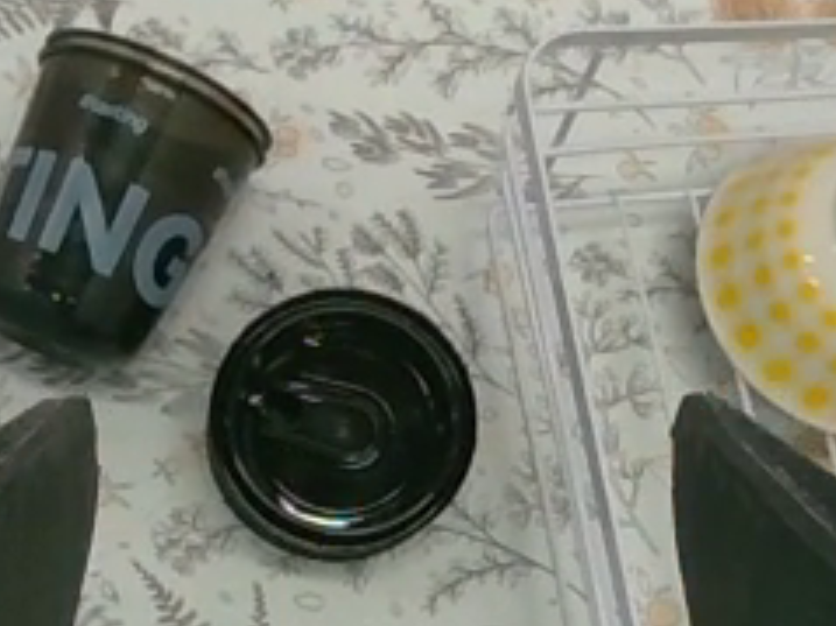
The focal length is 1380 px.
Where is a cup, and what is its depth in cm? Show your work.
Pixel: (131, 155)
Opposite edges: (69, 357), (168, 58)
Size in the image = √((168 − 69)² + (357 − 58)²) = 315 px
Actual size ≈ 10.5 cm
Distance = focal length × actual size ÷ size in the image = 1380 × 10.5 ÷ 315 = 46.0 cm
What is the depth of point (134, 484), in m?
0.490
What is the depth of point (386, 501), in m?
0.462
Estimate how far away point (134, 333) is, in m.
0.466
